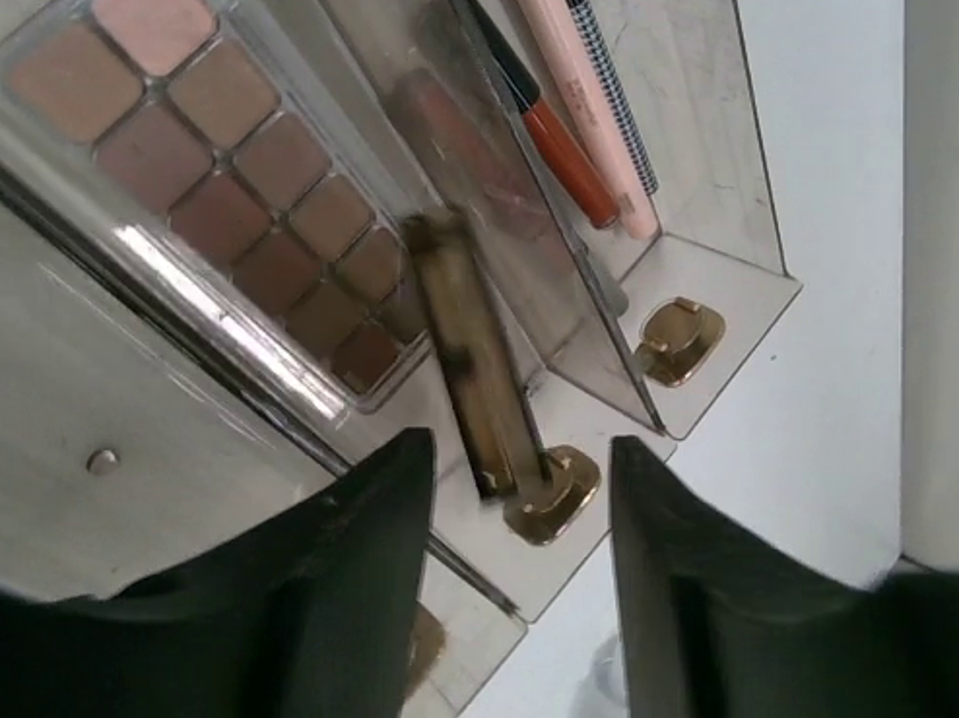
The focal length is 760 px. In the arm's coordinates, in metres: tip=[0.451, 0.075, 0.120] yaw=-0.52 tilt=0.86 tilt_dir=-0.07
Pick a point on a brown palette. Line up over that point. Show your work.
Brown palette: at (140, 74)
Spot straight below the gripper: (278, 297)
Offset right in the picture ≈ -0.021 m
Offset up in the picture ≈ 0.061 m
Picture right, in the arm's axes = (cos(yaw), sin(yaw)) = (cos(-0.52), sin(-0.52)) = (0.868, -0.497)
Picture up, in the arm's axes = (-sin(yaw), cos(yaw)) = (0.497, 0.868)
Move = offset right × picture right + offset up × picture up = -0.021 × (0.868, -0.497) + 0.061 × (0.497, 0.868) = (0.012, 0.063) m
Target = tip + move = (0.451, 0.075) + (0.012, 0.063) = (0.463, 0.138) m
Distance to move = √(0.012² + 0.063²) = 0.064 m
Lined up already (within 0.02 m)? 0.064 ≥ 0.02, so no
